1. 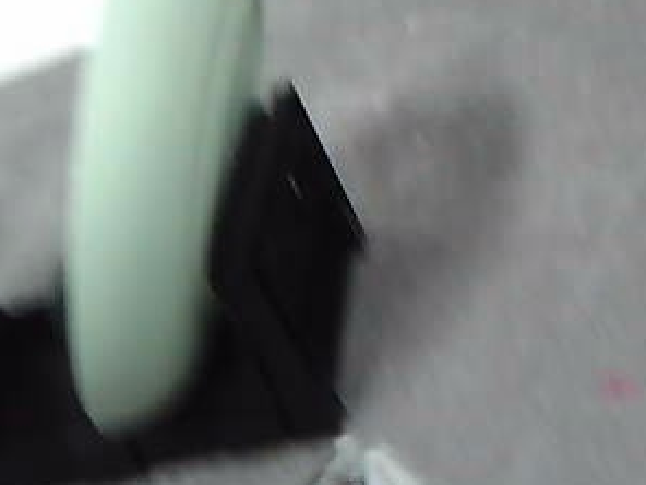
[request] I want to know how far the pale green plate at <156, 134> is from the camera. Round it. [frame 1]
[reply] 10 inches
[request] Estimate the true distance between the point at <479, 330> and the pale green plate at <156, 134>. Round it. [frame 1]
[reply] 6 inches
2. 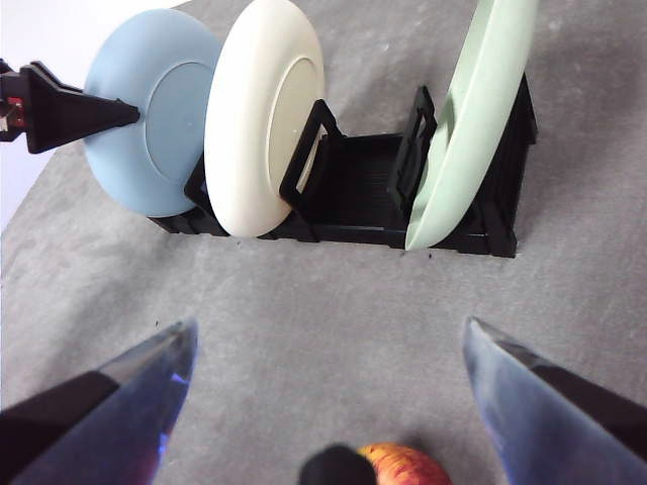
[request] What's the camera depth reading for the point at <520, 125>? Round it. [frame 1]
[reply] 18 inches
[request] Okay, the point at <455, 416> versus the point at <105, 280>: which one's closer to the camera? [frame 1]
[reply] the point at <105, 280>
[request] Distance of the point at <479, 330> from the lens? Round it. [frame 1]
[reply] 14 inches
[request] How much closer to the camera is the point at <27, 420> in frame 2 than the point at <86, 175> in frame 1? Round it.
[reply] 7 inches
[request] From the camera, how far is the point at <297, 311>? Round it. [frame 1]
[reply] 13 inches
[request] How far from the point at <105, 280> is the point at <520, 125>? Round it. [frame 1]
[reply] 10 inches
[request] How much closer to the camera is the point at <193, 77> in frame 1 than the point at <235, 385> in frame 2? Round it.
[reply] 5 inches
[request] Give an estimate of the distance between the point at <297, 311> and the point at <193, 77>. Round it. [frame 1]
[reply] 4 inches
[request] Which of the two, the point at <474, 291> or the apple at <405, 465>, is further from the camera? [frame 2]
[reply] the point at <474, 291>
